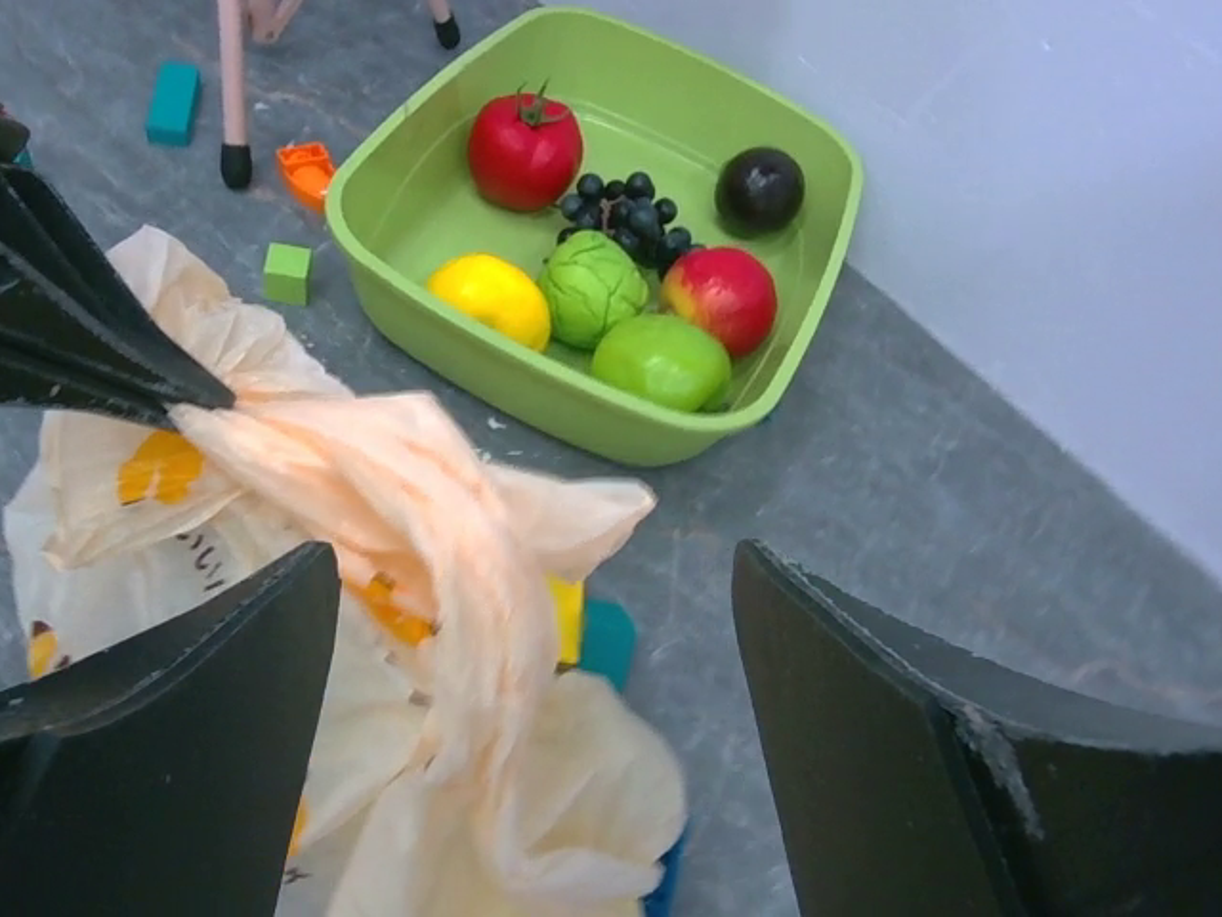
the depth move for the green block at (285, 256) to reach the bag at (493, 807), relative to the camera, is closer
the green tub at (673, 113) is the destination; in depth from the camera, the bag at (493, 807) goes farther
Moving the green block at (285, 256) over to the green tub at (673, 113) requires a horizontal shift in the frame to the right.
